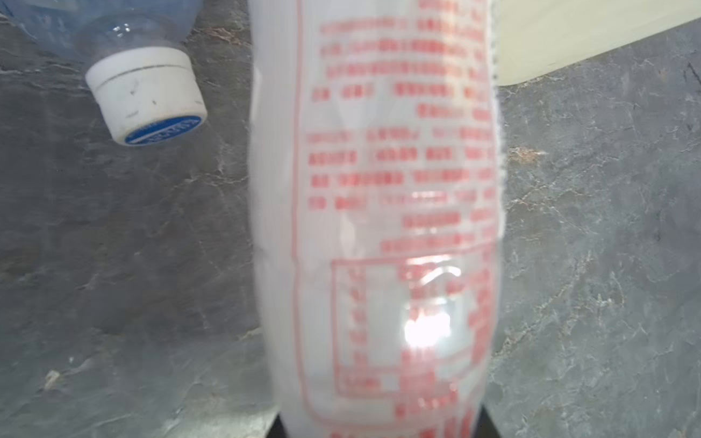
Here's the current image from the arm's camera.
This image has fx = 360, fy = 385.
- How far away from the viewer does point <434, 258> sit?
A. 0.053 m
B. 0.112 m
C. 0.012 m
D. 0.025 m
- A
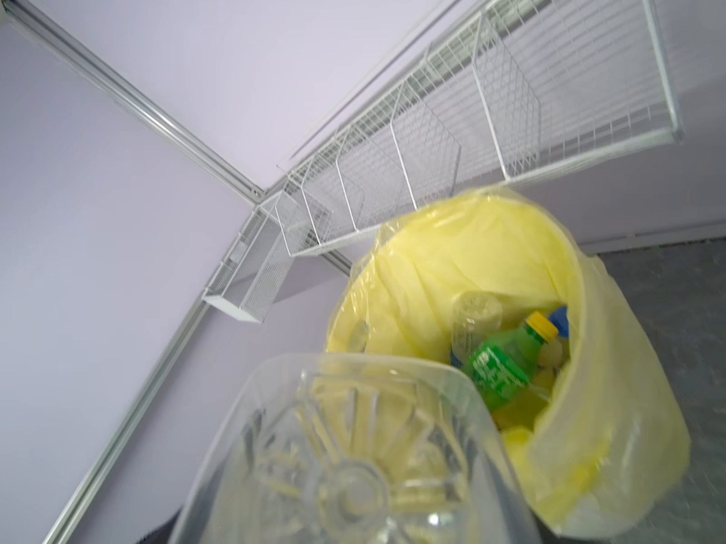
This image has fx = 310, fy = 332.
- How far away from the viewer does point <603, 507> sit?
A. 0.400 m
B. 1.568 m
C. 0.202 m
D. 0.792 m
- C
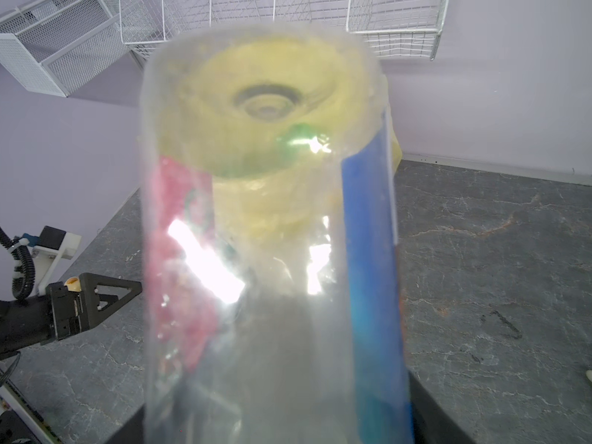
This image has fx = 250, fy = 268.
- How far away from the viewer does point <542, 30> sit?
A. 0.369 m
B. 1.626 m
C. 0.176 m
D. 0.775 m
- A
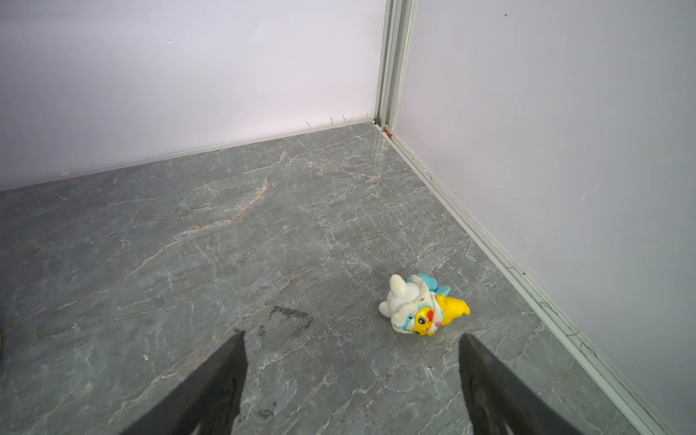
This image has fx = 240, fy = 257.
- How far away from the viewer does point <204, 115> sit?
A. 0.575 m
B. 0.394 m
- B
